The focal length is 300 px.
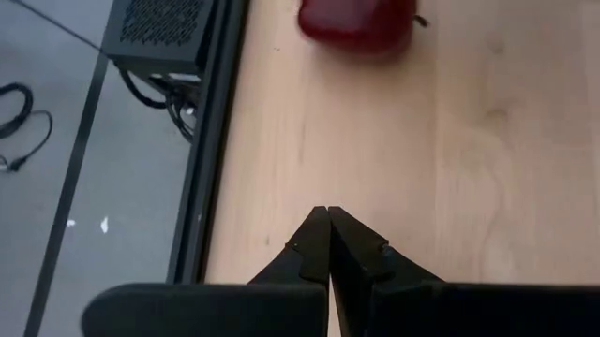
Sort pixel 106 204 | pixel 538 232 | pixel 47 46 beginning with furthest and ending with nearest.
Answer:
1. pixel 47 46
2. pixel 106 204
3. pixel 538 232

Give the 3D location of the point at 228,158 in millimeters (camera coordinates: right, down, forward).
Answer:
(-59, -10, 241)

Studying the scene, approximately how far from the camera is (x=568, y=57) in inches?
8.10

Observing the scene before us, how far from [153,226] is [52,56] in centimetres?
107.8

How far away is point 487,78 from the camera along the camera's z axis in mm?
214

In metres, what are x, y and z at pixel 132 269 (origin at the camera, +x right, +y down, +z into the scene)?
(-0.658, 0.379, 1.169)

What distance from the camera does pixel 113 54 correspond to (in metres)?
0.662

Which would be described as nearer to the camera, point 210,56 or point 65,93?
point 210,56

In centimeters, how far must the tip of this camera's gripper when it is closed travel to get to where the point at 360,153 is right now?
12.1

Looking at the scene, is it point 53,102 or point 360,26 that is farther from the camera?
point 53,102

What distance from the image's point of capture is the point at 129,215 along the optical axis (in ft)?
4.001

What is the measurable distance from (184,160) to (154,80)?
48.8 cm

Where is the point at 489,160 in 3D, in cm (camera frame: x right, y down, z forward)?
(12.6, -0.7, 20.2)

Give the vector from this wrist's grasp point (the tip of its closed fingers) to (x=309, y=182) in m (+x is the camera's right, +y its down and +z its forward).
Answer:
(-0.004, -0.011, 0.115)

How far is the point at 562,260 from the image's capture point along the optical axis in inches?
7.13

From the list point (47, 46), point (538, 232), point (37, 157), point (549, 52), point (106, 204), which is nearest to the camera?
point (538, 232)

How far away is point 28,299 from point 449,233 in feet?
5.487

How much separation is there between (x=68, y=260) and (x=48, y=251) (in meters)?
0.117

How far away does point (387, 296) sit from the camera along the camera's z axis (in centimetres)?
5.3

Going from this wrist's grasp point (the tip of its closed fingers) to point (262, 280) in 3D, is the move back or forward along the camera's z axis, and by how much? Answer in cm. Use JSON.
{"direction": "back", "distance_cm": 5.1}

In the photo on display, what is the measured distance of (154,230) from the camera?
1.182 meters

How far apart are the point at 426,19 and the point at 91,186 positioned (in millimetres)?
1463

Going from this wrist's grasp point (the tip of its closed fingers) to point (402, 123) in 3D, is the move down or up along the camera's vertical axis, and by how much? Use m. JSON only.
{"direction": "up", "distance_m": 0.054}

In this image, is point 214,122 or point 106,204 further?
point 106,204

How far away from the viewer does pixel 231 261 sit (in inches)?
8.76

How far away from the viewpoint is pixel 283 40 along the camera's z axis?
256mm

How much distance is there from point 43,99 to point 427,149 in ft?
6.087
